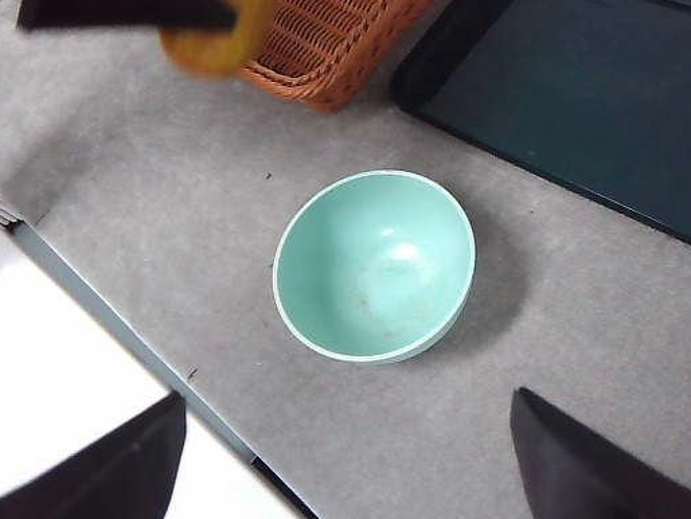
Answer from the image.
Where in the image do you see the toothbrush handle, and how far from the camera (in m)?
no toothbrush handle visible
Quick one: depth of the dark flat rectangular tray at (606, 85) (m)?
0.402
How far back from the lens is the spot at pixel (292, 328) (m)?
0.344
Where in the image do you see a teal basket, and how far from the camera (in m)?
can't see any teal basket
